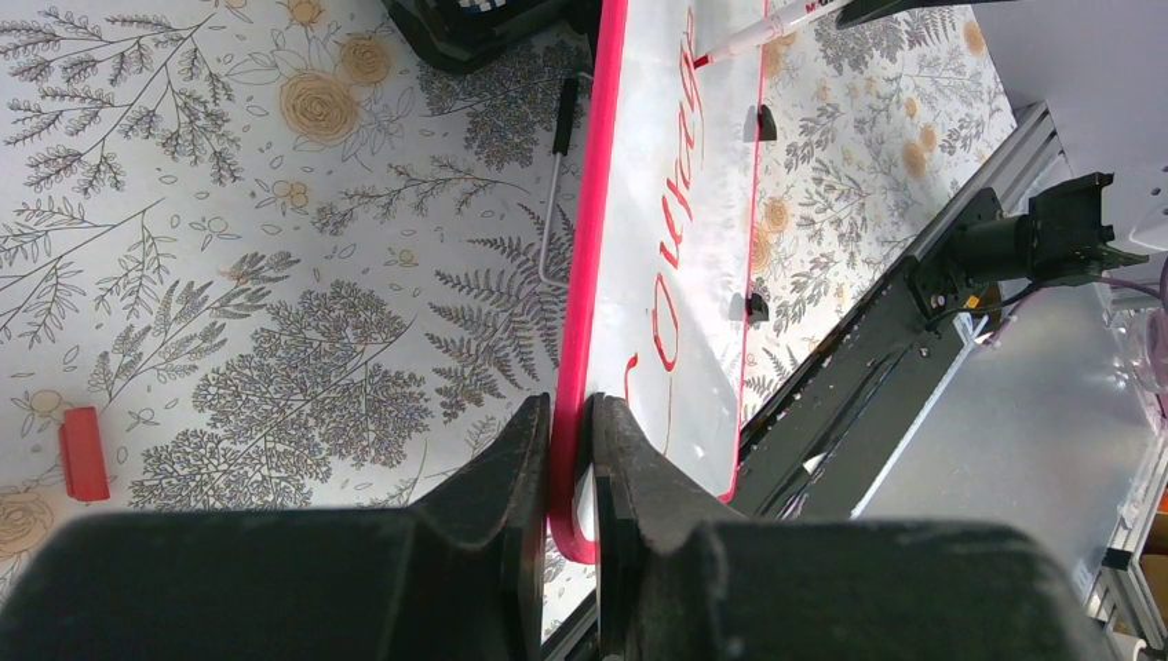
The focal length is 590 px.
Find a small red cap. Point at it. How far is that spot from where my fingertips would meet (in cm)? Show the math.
Where the fingertips would meet: at (578, 411), depth ≈ 14.9 cm
Small red cap: at (83, 462), depth ≈ 25.9 cm
Ahead = object depth - fingertip depth = 25.9 - 14.9 = 11.0 cm
Right of the fingertips ≈ -22.1 cm
Down from the fingertips ≈ 3.7 cm
Distance = √(ahead² + right² + down²) = √(11.0² + (-22.1)² + 3.7²) = 25.0 cm
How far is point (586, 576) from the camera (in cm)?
38.6
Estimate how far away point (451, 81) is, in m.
0.363
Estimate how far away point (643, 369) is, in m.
0.185
